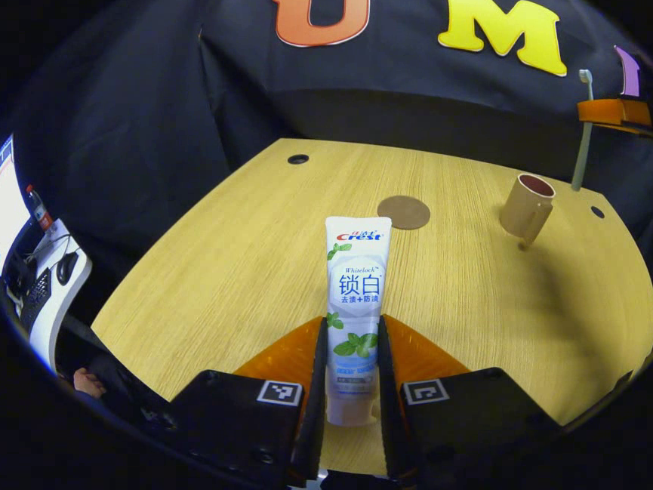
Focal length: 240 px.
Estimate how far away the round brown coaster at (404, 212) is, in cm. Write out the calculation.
Actual span ≈ 9.2 cm
Edges: (377, 212), (429, 212)
Span in pixels = 429 - 377 = 52 px
Depth = focal length · actual span / span in pixels = 240 · 9.2 / 52 = 42.5 cm
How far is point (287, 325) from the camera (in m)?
0.250
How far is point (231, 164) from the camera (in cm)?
80.0
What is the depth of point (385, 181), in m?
0.487
